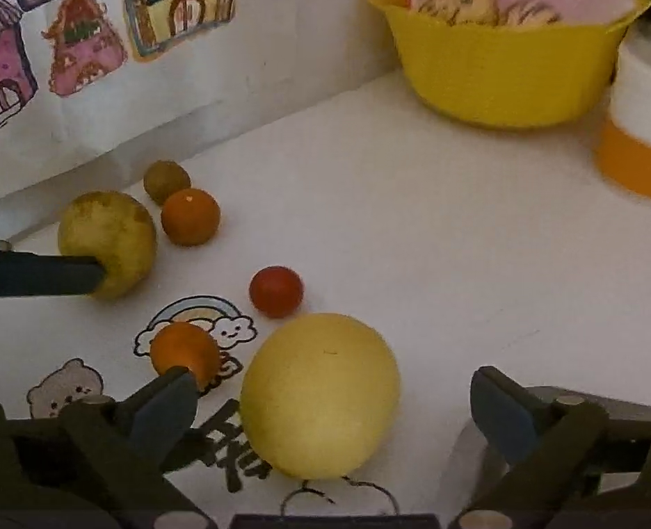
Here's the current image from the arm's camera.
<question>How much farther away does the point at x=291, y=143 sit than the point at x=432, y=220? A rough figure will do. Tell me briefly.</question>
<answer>Measured from the camera, the point at x=291, y=143 sits behind the point at x=432, y=220 by 7 centimetres.</answer>
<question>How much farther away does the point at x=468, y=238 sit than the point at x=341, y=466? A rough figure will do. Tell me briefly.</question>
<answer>Measured from the camera, the point at x=468, y=238 sits behind the point at x=341, y=466 by 12 centimetres.</answer>
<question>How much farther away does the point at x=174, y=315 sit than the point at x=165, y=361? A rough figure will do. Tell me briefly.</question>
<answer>Measured from the camera, the point at x=174, y=315 sits behind the point at x=165, y=361 by 4 centimetres.</answer>
